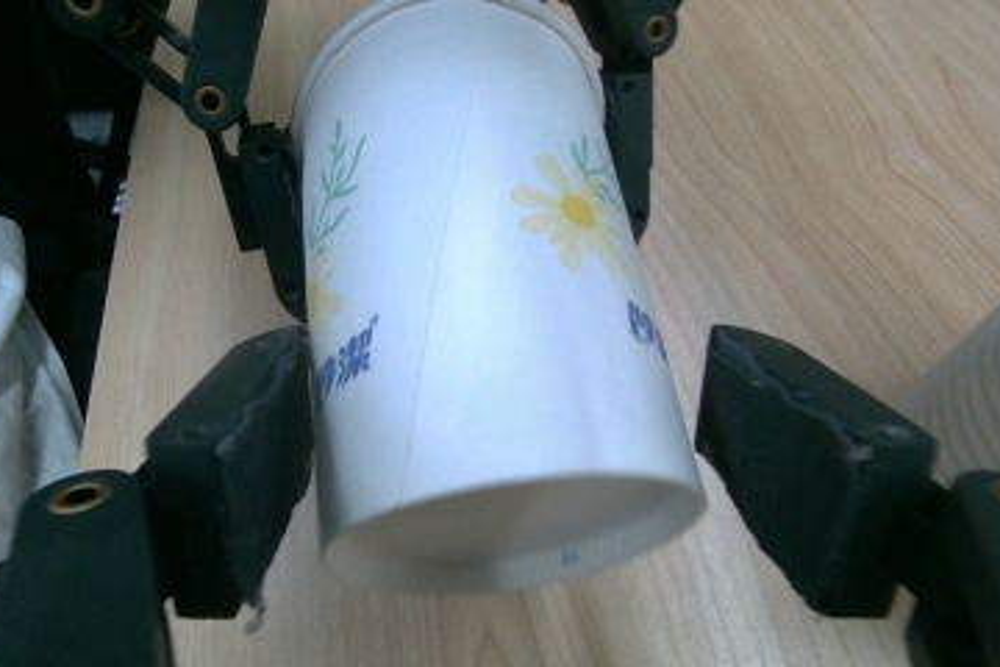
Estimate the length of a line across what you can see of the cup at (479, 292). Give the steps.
Real size: about 5.0 cm
Edges: (307, 304), (645, 281)
Apparent size = sqrt((645 - 307)^2 + (304 - 281)^2) = 339 px
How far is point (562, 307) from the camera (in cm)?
8.2
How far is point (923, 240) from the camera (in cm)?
20.0
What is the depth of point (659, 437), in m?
0.08
